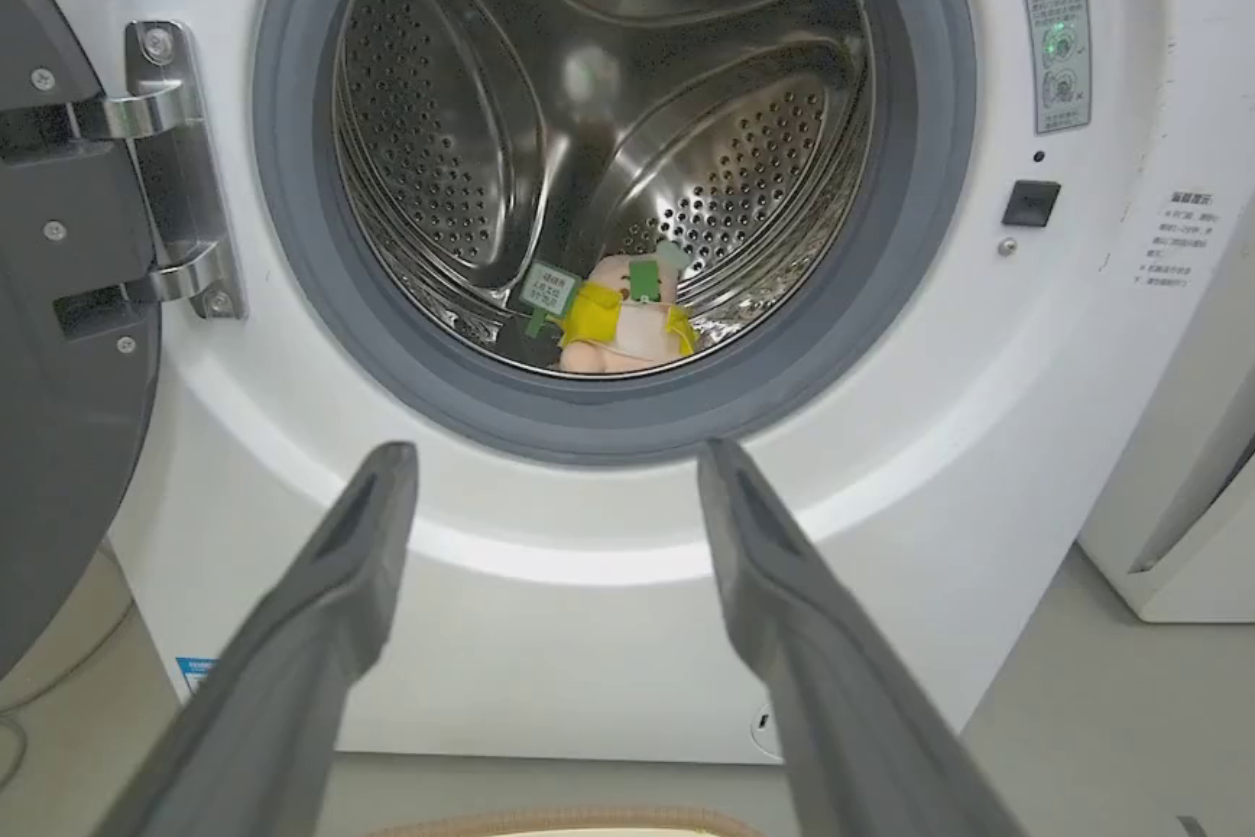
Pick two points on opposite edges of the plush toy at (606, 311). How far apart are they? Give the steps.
Physical size: about 9.2 cm
Edges: (557, 318), (674, 303)
Size in pixels = sqrt((674 - 557)^2 + (318 - 303)^2) = 118 px
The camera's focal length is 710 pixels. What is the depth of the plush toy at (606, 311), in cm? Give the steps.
Depth = focal length * physical size / size in pixels = 710 * 9.2 / 118 = 55.4 cm
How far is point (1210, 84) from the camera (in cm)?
29.3
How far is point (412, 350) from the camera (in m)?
0.403
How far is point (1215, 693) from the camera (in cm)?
66.8
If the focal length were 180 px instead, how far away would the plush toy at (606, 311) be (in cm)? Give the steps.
Depth = focal length * physical size / size in pixels = 180 * 9.2 / 118 = 14.0 cm
